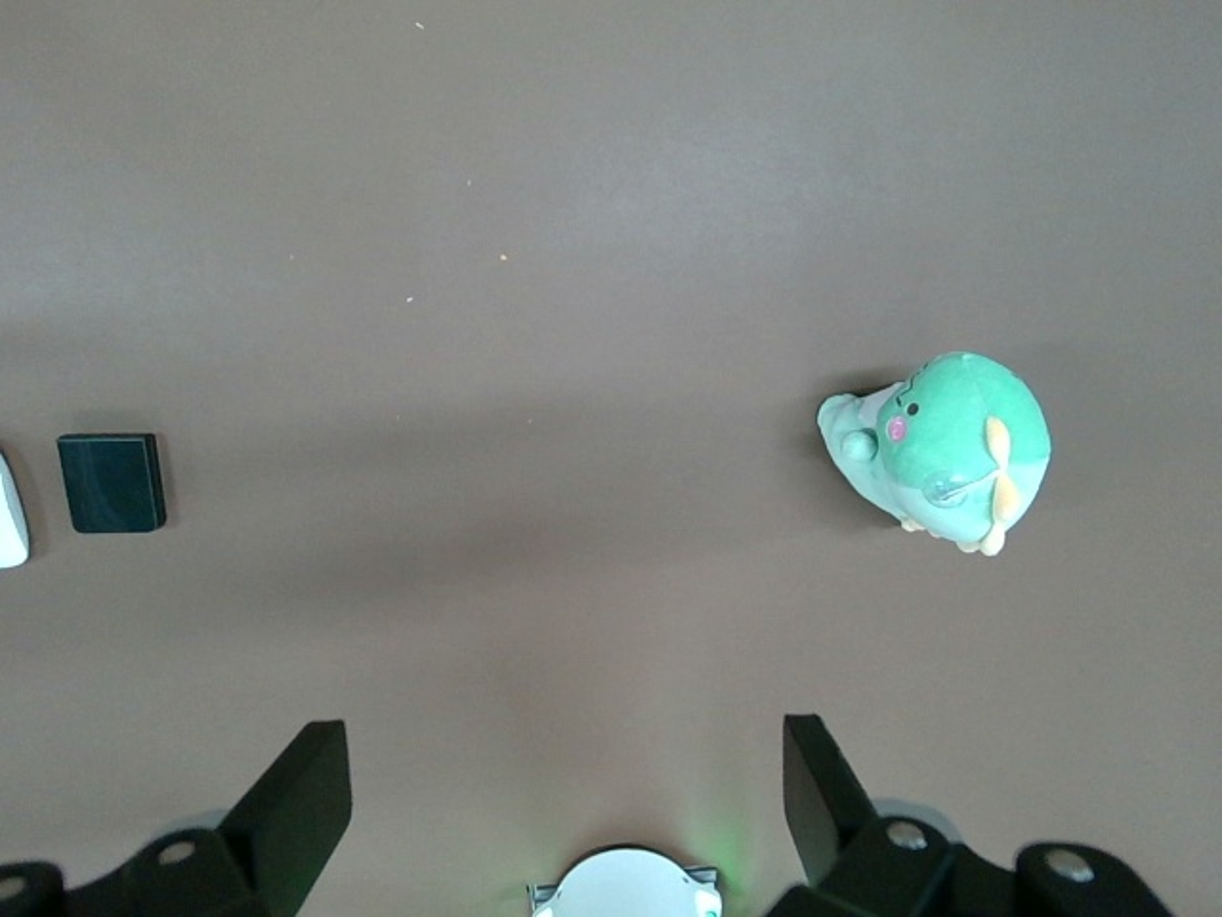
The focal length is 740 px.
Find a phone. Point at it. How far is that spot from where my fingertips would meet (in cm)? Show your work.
Where the fingertips would meet: pixel (566, 730), depth ≈ 16.4 cm
Phone: pixel (113, 482), depth ≈ 61.3 cm
Ahead = object depth − fingertip depth = 61.3 − 16.4 = 44.9 cm
Right of the fingertips ≈ -40.9 cm
Down from the fingertips ≈ -4.2 cm
Distance = √(ahead² + right² + down²) = √(44.9² + (-40.9)² + (-4.2)²) = 60.9 cm
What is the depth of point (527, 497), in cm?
63.8
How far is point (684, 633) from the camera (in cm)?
67.0
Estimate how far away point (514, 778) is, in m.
0.70
